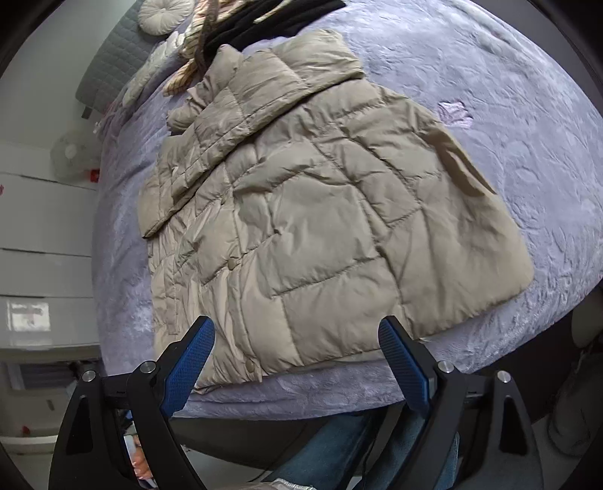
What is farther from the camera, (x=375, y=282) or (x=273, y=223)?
(x=273, y=223)

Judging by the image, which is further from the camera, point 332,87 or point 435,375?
point 332,87

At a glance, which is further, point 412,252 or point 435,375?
point 412,252

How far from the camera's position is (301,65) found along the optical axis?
24.9 centimetres

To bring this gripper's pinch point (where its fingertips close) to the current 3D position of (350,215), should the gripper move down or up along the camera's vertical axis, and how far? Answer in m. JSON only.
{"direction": "up", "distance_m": 0.072}

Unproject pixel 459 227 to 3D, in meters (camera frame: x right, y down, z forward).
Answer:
(0.124, -0.022, 0.144)

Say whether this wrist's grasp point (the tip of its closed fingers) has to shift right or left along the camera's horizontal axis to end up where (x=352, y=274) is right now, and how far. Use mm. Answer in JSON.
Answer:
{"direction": "right", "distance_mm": 43}

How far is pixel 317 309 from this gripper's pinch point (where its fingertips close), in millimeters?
57

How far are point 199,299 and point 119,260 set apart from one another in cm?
55.8

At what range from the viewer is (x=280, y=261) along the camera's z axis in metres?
0.21

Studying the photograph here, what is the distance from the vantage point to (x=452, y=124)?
0.19 metres

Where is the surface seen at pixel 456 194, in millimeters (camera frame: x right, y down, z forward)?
(130, -50, 152)

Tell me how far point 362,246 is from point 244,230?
0.15 meters

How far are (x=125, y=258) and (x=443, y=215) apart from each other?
0.78 metres

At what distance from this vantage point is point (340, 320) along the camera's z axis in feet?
0.56

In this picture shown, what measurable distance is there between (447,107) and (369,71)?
0.413 feet

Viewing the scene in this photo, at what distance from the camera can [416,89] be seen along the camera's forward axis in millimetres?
212

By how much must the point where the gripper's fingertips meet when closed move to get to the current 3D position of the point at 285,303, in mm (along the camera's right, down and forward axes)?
(-10, 5, 72)

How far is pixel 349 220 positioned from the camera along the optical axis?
19.0cm

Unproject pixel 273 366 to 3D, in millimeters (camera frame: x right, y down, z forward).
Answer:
(-20, 101, 198)

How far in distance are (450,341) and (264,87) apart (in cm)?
37.0

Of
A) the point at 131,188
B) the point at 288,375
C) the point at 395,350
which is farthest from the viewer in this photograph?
the point at 131,188

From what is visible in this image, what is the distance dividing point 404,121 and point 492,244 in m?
0.15

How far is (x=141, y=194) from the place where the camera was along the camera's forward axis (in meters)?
0.44

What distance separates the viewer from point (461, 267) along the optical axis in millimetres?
133

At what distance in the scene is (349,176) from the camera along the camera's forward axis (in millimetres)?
205

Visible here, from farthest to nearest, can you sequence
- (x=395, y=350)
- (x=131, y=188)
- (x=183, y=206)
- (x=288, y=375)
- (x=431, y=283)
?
(x=131, y=188) → (x=183, y=206) → (x=288, y=375) → (x=431, y=283) → (x=395, y=350)
